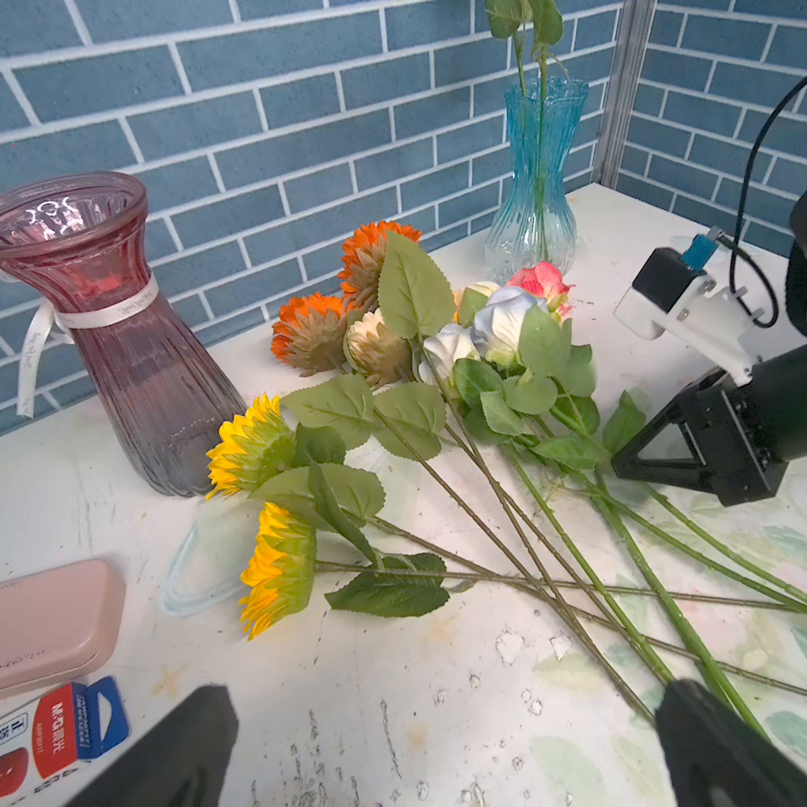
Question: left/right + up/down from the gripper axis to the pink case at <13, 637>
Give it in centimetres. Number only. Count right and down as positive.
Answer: -28.1, 15.5

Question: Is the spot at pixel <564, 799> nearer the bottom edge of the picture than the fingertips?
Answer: yes

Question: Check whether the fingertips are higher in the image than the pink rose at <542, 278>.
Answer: no

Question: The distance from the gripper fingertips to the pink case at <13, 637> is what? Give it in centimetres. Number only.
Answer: 35.2

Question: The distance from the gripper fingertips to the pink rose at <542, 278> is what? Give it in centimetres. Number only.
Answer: 43.7

